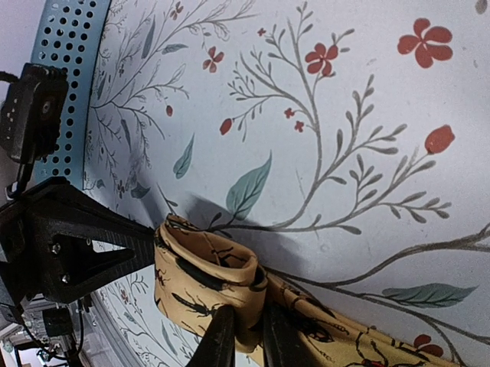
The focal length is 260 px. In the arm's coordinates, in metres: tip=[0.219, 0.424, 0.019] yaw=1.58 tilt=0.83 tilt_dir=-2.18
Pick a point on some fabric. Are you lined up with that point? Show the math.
Fabric: at (207, 271)
Spot straight below the gripper: (264, 306)
Error right in the picture: about -0.009 m
Error up in the picture: about 0.020 m
Picture right, in the arm's axes = (cos(yaw), sin(yaw)) = (cos(1.58), sin(1.58)) = (-0.009, 1.000)
Picture up, in the arm's axes = (-sin(yaw), cos(yaw)) = (-1.000, -0.009)
Move = error right * picture right + error up * picture up = -0.009 * (-0.009, 1.000) + 0.020 * (-1.000, -0.009) = (-0.020, -0.009) m
Goal = tip + move = (0.219, 0.424) + (-0.020, -0.009) = (0.199, 0.415) m
Length of the move = sqrt((-0.020)^2 + (-0.009)^2) = 0.022 m
Lined up (within 0.02 m)? 0.022 >= 0.02, so no
